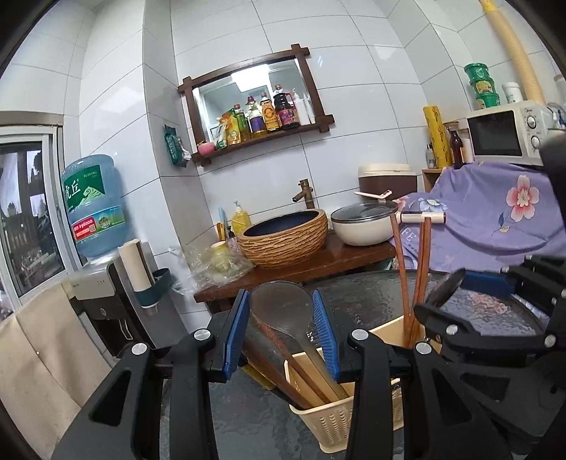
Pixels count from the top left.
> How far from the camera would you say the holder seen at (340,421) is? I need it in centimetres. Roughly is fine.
14 cm.
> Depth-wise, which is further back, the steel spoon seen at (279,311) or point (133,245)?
Point (133,245).
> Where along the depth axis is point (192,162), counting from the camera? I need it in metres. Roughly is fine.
1.07 m.
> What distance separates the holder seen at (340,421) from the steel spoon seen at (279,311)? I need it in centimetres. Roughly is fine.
14 cm.
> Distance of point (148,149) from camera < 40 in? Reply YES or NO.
YES.
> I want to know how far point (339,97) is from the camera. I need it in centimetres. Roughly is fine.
100 cm.
